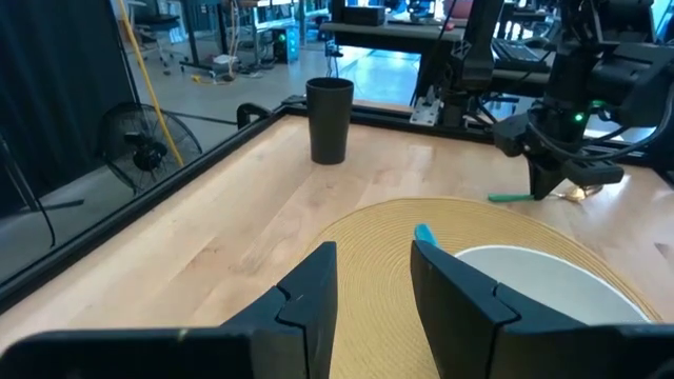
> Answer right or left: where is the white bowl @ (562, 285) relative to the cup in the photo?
right
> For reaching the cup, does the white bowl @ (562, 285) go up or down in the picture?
up
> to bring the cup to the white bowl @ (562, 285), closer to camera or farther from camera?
closer
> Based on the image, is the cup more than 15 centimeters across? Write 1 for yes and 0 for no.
0
